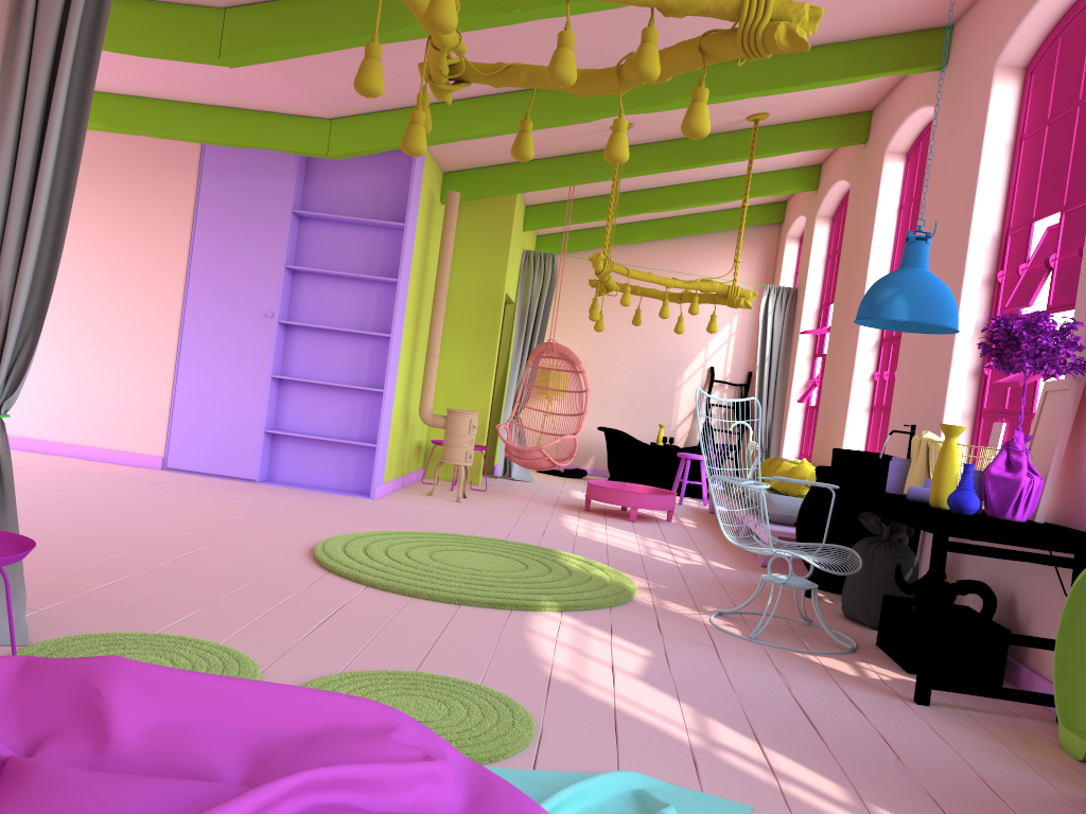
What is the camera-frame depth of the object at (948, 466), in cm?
429.2
